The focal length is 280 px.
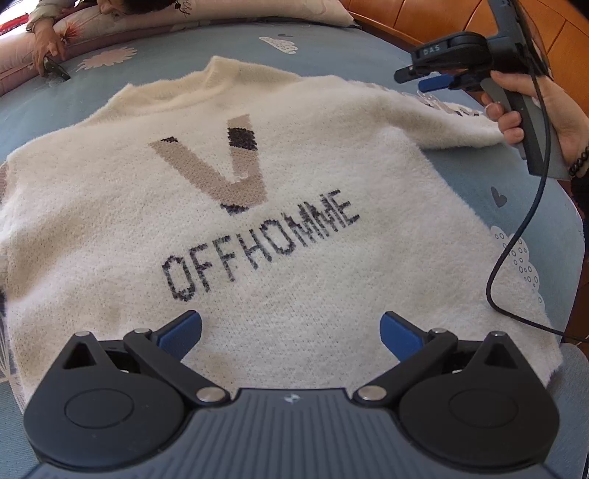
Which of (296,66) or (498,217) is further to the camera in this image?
(296,66)

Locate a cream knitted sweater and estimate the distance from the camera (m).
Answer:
[280, 206], 0.217 m

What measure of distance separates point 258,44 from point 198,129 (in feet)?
1.264

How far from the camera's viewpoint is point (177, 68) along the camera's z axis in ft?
1.186

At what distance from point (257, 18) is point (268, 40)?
26.9 centimetres

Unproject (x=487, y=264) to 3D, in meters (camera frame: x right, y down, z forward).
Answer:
(0.198, 0.016, 0.226)

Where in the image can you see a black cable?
(515, 239)

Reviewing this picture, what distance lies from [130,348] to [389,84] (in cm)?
58.3

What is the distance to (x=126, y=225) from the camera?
0.603 ft

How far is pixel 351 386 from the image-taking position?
151 millimetres

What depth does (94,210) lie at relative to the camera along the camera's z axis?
0.599ft

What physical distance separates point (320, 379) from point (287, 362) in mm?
23

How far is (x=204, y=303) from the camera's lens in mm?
165

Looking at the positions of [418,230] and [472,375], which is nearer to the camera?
[472,375]

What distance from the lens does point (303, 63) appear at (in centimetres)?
42.8

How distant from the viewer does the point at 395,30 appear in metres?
0.693

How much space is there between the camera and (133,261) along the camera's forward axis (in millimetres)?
168

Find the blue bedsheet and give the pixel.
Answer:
[331,48]

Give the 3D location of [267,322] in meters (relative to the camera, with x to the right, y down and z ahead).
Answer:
(-0.015, 0.045, 0.165)

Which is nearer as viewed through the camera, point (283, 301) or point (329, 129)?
point (283, 301)
